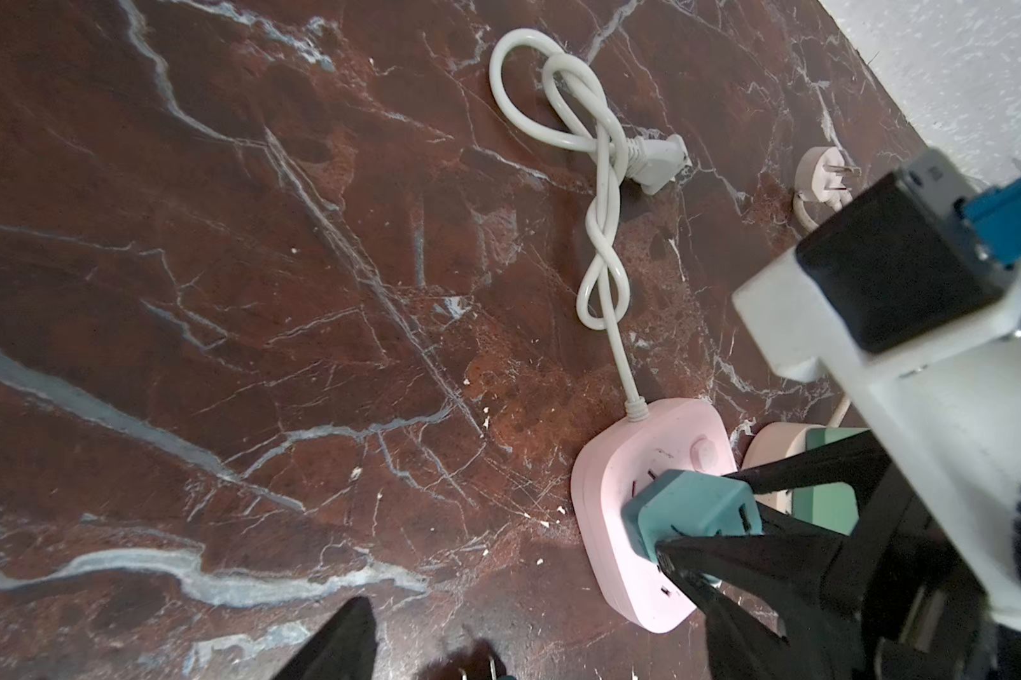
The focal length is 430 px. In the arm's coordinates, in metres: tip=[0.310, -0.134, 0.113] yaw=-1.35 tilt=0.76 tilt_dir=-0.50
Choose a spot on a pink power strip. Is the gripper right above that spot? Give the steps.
Pink power strip: at (680, 438)
Spot straight below the gripper: (408, 526)
Error right in the picture: about 0.132 m
Error up in the picture: about 0.032 m
Picture right, in the arm's axes = (cos(yaw), sin(yaw)) = (cos(-1.35), sin(-1.35)) = (0.219, -0.976)
Picture up, in the arm's axes = (-sin(yaw), cos(yaw)) = (0.976, 0.219)
Move = error right * picture right + error up * picture up = 0.132 * (0.219, -0.976) + 0.032 * (0.976, 0.219) = (0.060, -0.122) m
New position = tip + move = (0.310, -0.134) + (0.060, -0.122) = (0.370, -0.256) m
Length of the move = sqrt(0.060^2 + (-0.122)^2) = 0.136 m
Lined up (within 0.02 m)? 0.136 >= 0.02, so no
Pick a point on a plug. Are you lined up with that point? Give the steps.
Plug: at (658, 160)
Spot straight below the gripper: (408, 526)
Error right in the picture: about 0.124 m
Error up in the picture: about 0.174 m
Picture right, in the arm's axes = (cos(yaw), sin(yaw)) = (cos(-1.35), sin(-1.35)) = (0.219, -0.976)
Picture up, in the arm's axes = (-sin(yaw), cos(yaw)) = (0.976, 0.219)
Move = error right * picture right + error up * picture up = 0.124 * (0.219, -0.976) + 0.174 * (0.976, 0.219) = (0.197, -0.083) m
New position = tip + move = (0.310, -0.134) + (0.197, -0.083) = (0.507, -0.217) m
Length of the move = sqrt(0.197^2 + (-0.083)^2) = 0.214 m
Lined up (within 0.02 m)? 0.214 >= 0.02, so no
